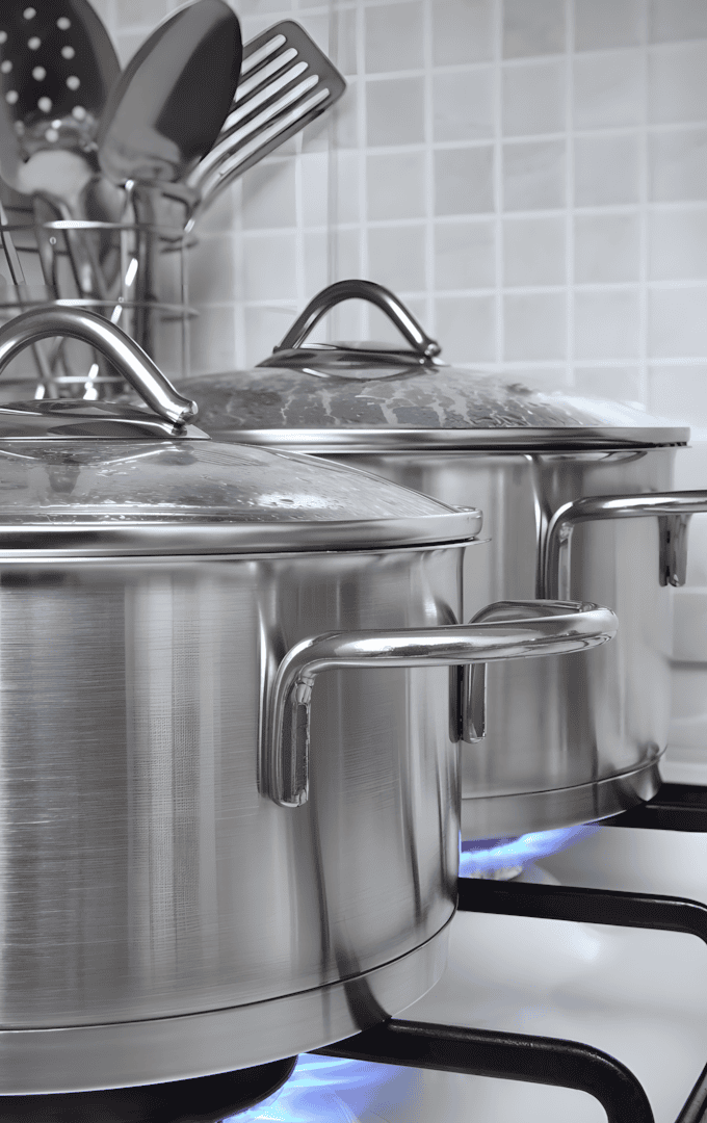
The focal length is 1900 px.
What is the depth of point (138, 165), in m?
1.04
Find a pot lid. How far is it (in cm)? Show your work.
Position in the image: (401, 397)
Edges: (182, 384), (684, 429)
Size in pixels = √((684 - 182)² + (429 - 384)²) = 504 px
True size ≈ 22.0 cm
Depth = focal length · true size / size in pixels = 1900 · 22.0 / 504 = 82.9 cm
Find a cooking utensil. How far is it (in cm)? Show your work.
Position in the image: (267, 106)
Edges: (191, 223), (314, 43)
Size in pixels = √((314 - 191)² + (223 - 43)²) = 218 px
True size ≈ 12.8 cm
Depth = focal length · true size / size in pixels = 1900 · 12.8 / 218 = 111.6 cm
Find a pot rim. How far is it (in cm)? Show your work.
Position in the image: (457, 439)
Edges: (212, 436), (687, 439)
Size in pixels = √((687 - 212)² + (439 - 436)²) = 475 px
True size ≈ 19.9 cm
Depth = focal length · true size / size in pixels = 1900 · 19.9 / 475 = 79.6 cm
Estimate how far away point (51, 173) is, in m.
1.05
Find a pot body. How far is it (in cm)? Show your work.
Position in the image: (578, 698)
Edges: (538, 454), (581, 818)
Size in pixels = √((581 - 538)² + (818 - 454)²) = 367 px
True size ≈ 15.9 cm
Depth = focal length · true size / size in pixels = 1900 · 15.9 / 367 = 82.3 cm
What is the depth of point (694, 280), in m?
1.04
